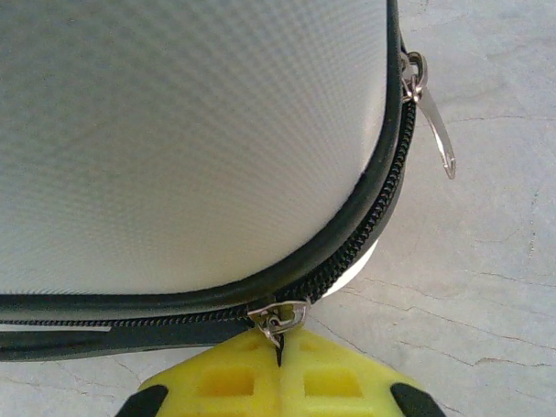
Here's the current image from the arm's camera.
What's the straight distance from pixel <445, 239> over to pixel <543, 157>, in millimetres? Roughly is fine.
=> approx 67 mm
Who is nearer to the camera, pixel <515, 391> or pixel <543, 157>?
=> Should be pixel <515, 391>.
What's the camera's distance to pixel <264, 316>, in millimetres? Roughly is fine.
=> 85 mm, roughly.
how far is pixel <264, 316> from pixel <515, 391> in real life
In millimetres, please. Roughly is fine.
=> ~133 mm
